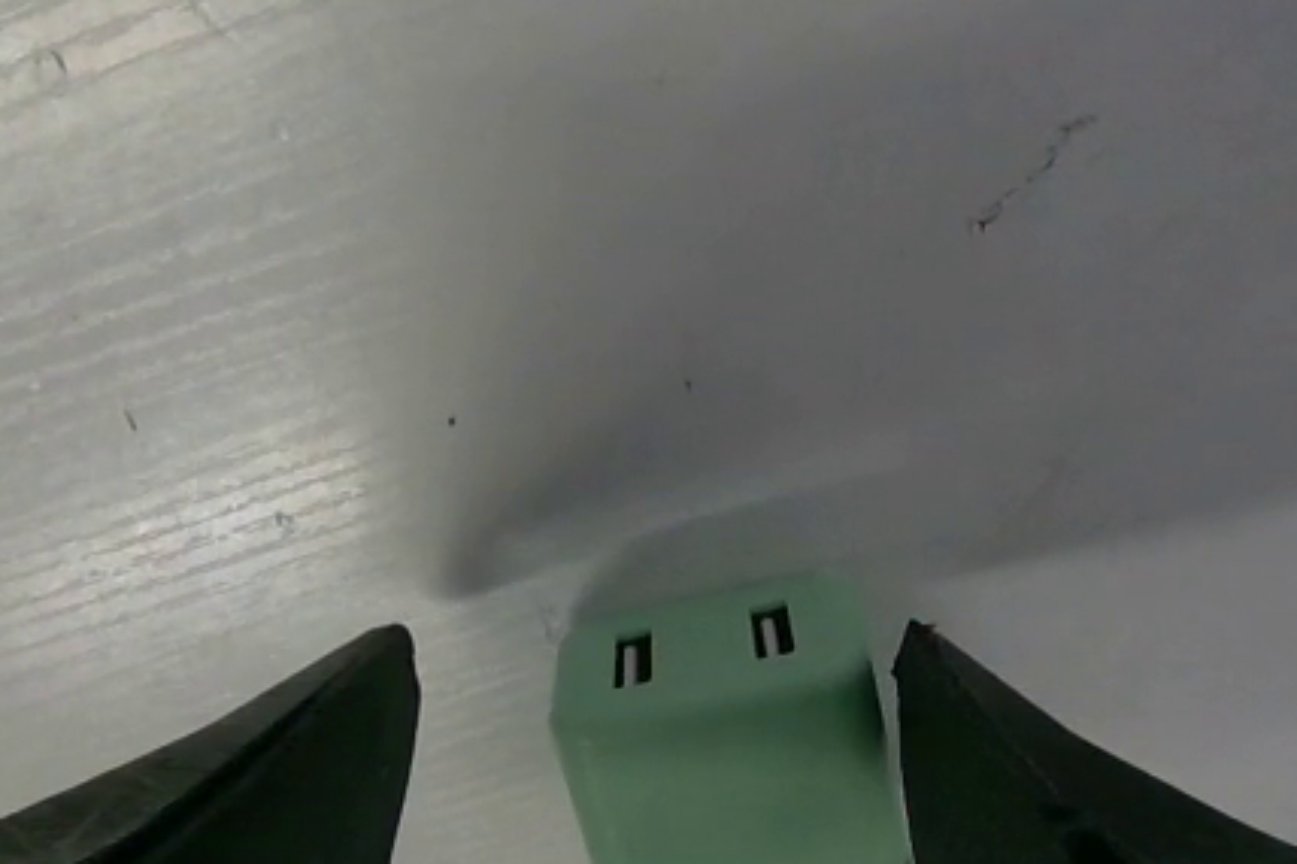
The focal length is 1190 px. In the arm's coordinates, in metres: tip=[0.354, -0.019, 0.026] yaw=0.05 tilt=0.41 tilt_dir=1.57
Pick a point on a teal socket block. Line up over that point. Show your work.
Teal socket block: at (719, 726)
Where the gripper would land: (652, 657)
Gap right in the image: about 0.008 m
Gap up in the image: about 0.000 m
Image right, in the arm's axes = (cos(yaw), sin(yaw)) = (cos(0.05), sin(0.05)) = (0.999, 0.050)
Image up, in the arm's axes = (-sin(yaw), cos(yaw)) = (-0.050, 0.999)
Move = gap right * image right + gap up * image up = 0.008 * (0.999, 0.050) + 0.000 * (-0.050, 0.999) = (0.008, 0.000) m
Target = tip + move = (0.354, -0.019) + (0.008, 0.000) = (0.362, -0.019) m
Length of the move = sqrt(0.008^2 + 0.000^2) = 0.008 m
Lined up before the move (within 0.02 m)? 0.008 < 0.02, so yes
